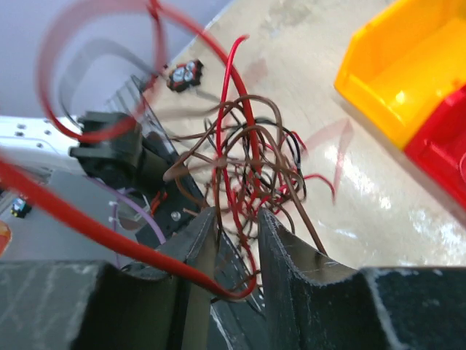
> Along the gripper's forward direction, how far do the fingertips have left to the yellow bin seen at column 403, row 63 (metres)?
Estimated 0.251 m.
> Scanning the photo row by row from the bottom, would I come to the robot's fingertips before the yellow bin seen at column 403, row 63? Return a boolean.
True.
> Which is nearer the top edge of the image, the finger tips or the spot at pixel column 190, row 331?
The finger tips are closer to the top edge than the spot at pixel column 190, row 331.
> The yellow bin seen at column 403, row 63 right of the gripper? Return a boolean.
true
